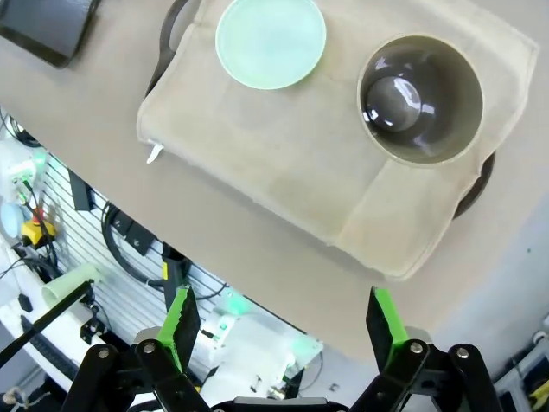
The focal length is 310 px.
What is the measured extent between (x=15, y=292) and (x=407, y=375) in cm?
122.4

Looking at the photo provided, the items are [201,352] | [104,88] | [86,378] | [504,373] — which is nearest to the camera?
[86,378]

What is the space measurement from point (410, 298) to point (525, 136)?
10.32 inches

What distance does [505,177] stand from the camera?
1.013ft

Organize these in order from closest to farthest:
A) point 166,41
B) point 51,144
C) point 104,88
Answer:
point 166,41 → point 104,88 → point 51,144

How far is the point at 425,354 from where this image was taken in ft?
0.285

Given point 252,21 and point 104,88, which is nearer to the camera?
point 252,21

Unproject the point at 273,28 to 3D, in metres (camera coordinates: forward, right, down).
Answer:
(0.281, -0.001, -0.179)

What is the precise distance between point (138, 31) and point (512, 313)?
71.75 inches

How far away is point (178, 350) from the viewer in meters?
0.102

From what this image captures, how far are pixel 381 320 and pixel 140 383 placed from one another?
0.092 metres

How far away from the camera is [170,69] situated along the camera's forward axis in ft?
1.166

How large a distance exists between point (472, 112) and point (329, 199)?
0.668 feet

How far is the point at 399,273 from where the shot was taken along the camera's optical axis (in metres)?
0.357

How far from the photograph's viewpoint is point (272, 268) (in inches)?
16.68

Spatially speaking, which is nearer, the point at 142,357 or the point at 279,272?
the point at 142,357

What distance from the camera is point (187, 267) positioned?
629 millimetres

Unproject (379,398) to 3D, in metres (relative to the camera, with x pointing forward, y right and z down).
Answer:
(0.070, 0.028, 0.051)

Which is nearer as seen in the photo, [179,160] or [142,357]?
[142,357]

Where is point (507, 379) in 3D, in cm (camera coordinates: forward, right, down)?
(120.1, 129.6, 95.9)

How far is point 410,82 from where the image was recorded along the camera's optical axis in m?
0.300

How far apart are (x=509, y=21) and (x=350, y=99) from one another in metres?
0.236

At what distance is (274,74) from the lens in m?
0.293
